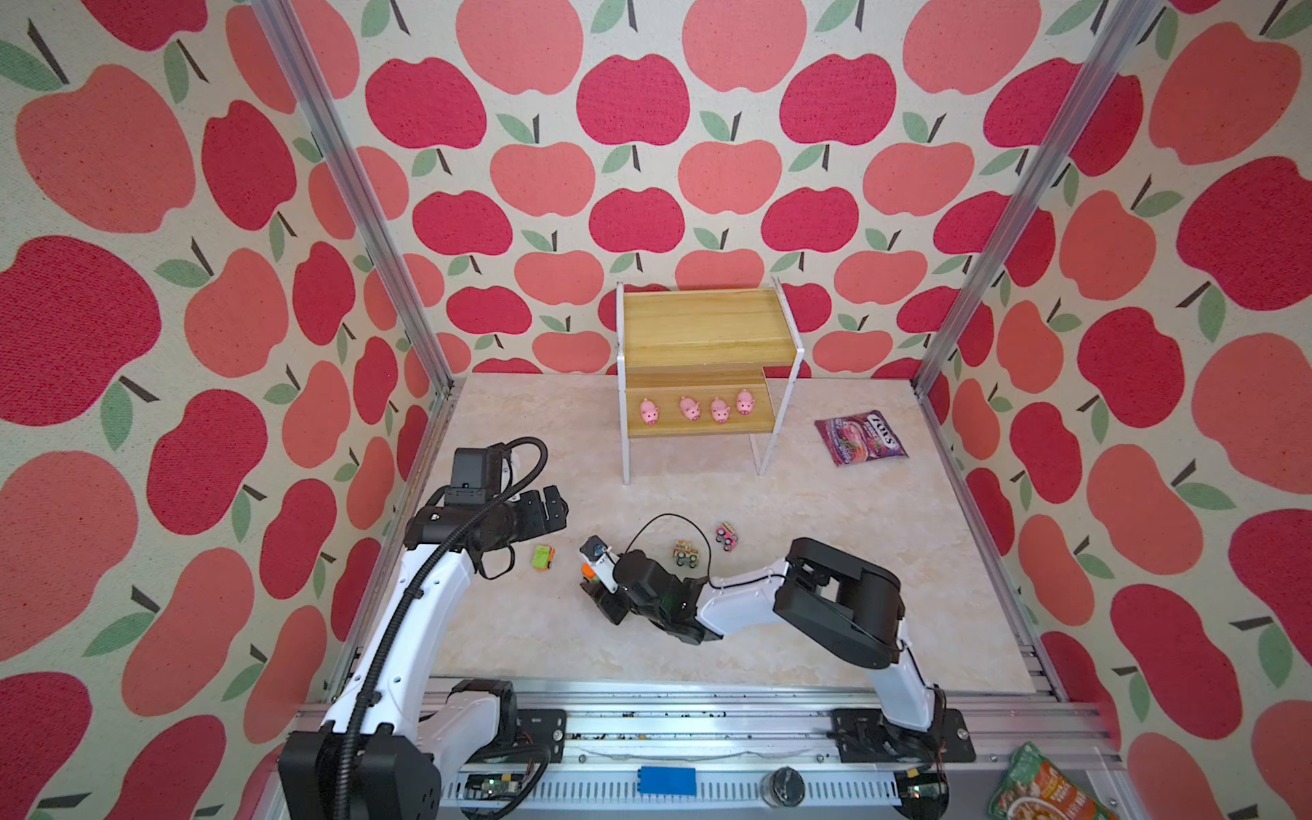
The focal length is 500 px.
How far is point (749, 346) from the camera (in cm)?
82.4
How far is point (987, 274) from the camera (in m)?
1.008
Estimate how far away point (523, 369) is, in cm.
125.4
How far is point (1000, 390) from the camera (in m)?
1.004
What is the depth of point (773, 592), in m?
0.549
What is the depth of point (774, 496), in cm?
103.1
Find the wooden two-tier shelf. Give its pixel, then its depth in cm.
(694, 364), 80.0 cm
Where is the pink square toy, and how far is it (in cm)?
(691, 410), 93.4 cm
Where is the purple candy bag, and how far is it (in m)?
(849, 439), 1.087 m
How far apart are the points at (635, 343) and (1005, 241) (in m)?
0.750
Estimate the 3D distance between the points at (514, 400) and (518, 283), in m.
0.282
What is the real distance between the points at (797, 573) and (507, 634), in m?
0.539
